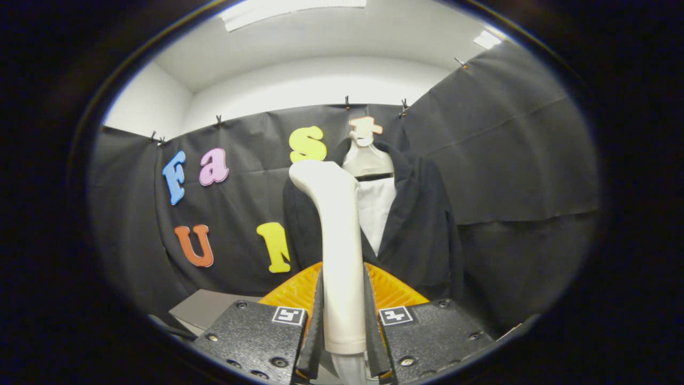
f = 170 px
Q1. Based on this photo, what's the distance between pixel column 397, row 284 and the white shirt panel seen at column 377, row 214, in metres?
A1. 0.275 m

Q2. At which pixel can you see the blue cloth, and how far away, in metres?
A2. Blue cloth not found

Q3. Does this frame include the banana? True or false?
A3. False

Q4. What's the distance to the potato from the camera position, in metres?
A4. No potato visible

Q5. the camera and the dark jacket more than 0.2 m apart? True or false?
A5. True

